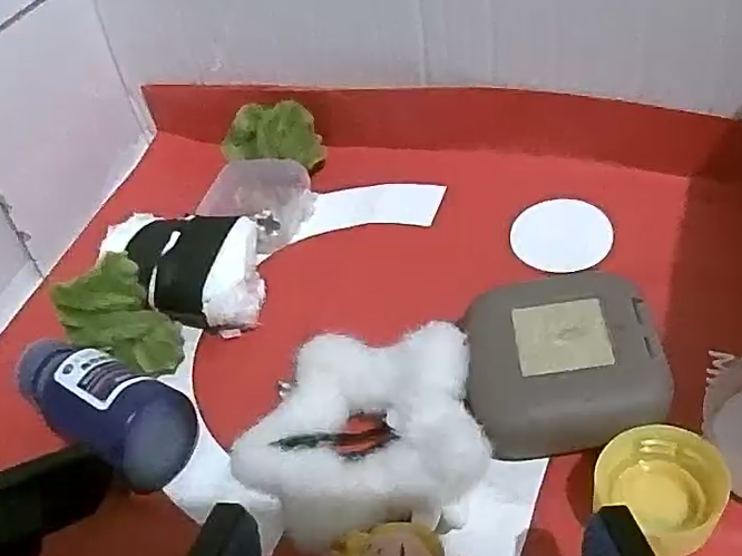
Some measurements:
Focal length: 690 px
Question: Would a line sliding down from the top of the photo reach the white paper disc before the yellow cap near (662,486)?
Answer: yes

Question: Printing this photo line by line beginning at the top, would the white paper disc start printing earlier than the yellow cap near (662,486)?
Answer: yes

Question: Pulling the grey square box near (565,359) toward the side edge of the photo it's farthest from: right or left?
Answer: left

